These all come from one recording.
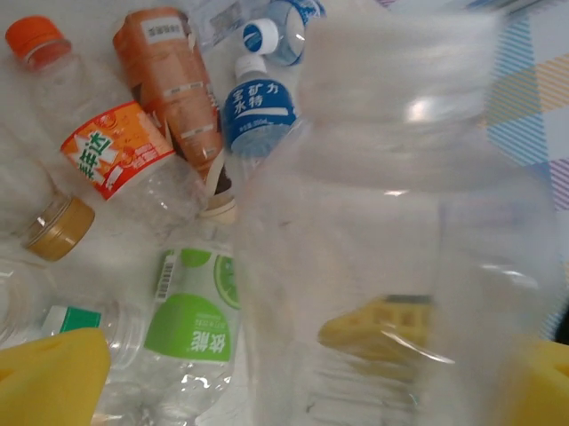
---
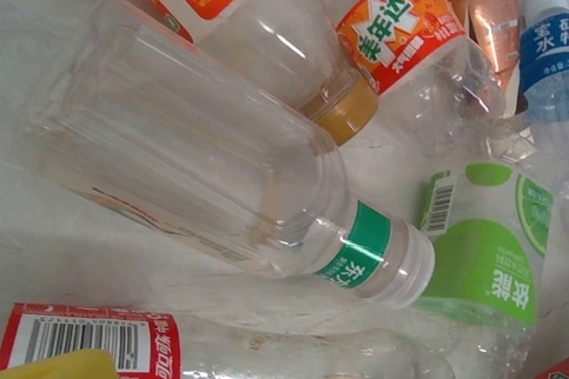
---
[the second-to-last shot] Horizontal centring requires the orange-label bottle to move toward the right.
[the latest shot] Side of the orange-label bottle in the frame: right.
